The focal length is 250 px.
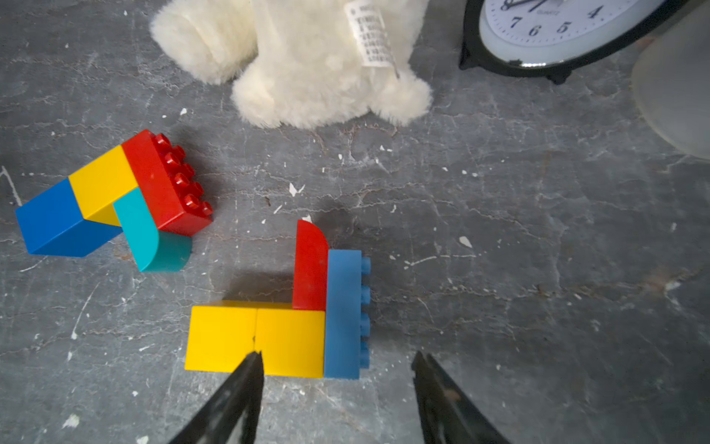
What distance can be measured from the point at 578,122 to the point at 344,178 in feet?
0.564

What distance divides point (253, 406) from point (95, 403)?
16.2 cm

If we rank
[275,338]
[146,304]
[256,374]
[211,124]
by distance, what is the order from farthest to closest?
[211,124]
[146,304]
[275,338]
[256,374]

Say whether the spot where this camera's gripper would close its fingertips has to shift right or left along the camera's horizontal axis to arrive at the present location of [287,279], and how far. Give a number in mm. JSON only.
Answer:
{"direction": "left", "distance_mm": 38}

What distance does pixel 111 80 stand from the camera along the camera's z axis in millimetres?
207

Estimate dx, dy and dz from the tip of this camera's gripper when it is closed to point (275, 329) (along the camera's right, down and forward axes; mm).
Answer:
(-36, 3, 38)

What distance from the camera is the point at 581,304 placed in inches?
6.21

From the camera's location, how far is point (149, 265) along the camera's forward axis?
14.7cm

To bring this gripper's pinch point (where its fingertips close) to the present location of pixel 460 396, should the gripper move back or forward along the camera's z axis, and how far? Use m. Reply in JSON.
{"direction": "back", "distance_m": 0.029}

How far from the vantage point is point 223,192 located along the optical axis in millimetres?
183

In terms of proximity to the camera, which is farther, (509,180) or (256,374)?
(509,180)

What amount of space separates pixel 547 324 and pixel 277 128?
22.2 centimetres

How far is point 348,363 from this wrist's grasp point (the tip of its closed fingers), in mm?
31

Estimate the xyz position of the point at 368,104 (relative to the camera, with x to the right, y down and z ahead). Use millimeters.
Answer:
(16, -64, 146)

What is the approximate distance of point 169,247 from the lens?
156 millimetres

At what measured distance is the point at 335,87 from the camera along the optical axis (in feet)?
0.412

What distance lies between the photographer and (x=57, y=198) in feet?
0.514

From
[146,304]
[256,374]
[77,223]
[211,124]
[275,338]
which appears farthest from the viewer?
[211,124]

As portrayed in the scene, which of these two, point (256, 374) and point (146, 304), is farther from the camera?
point (146, 304)

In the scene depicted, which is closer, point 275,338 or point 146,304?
point 275,338

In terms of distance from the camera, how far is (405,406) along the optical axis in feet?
0.503

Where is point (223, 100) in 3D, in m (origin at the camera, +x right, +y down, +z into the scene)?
(-0.093, -0.090, 0.197)

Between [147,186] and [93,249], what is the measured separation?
76 mm

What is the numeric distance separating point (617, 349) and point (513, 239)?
0.083 metres

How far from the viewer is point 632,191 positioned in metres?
0.168

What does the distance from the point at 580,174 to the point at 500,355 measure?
0.420 ft

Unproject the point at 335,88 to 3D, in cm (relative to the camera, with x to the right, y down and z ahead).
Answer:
(-0.3, -6.3, 12.5)
